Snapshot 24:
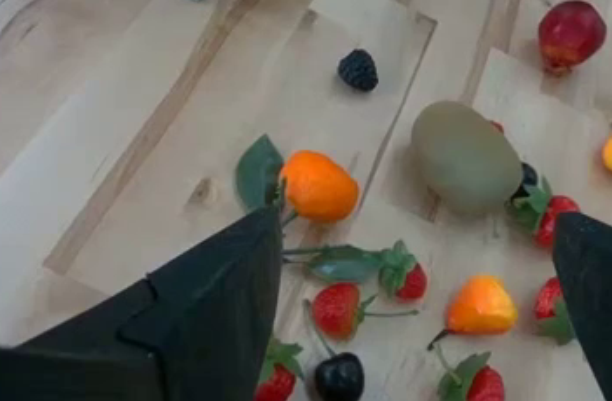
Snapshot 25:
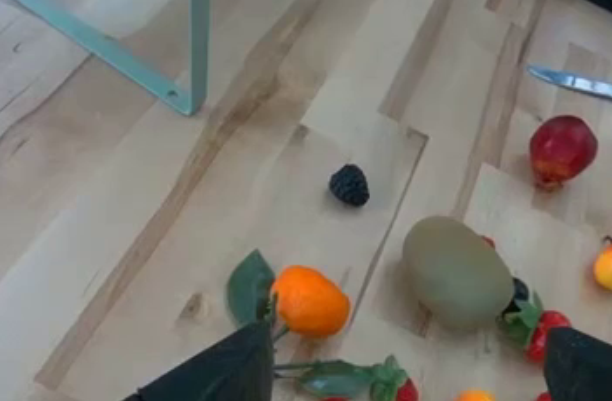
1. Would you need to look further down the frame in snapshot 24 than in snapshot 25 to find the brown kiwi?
no
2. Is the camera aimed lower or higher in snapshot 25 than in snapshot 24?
higher
